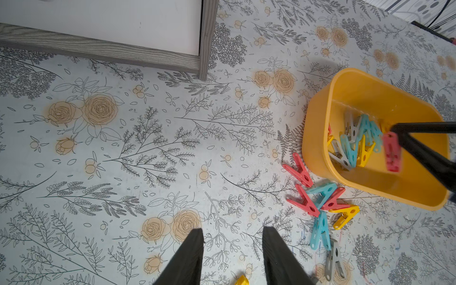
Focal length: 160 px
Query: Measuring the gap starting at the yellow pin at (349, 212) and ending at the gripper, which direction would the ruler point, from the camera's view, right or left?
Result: left
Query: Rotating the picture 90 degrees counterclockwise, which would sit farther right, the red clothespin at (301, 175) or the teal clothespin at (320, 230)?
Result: the teal clothespin
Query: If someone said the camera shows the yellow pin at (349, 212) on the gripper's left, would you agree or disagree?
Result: disagree
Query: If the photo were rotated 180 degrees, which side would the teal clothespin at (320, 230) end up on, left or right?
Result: left
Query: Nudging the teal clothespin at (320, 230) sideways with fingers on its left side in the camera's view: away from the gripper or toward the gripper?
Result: away from the gripper
